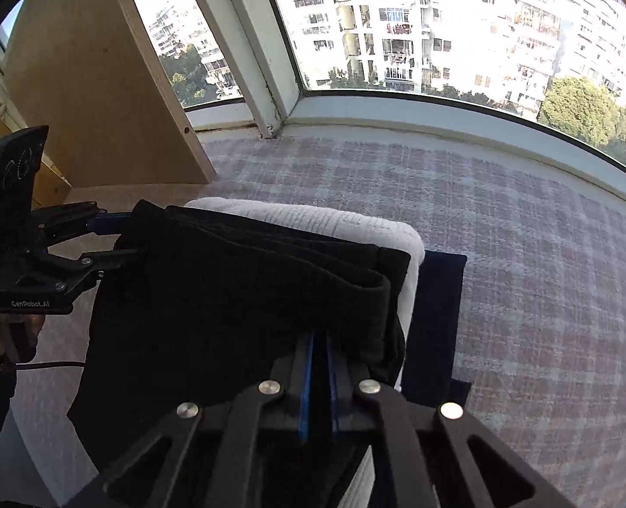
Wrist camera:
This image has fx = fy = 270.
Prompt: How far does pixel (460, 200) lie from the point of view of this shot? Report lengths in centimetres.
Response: 21 cm

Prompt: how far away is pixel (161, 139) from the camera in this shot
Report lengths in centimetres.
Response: 26 cm

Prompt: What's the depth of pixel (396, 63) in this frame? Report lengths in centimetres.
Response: 23 cm

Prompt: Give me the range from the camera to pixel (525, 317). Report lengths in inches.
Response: 6 in

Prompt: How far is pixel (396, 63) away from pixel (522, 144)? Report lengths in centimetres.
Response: 17 cm

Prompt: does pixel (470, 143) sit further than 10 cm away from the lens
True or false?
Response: true

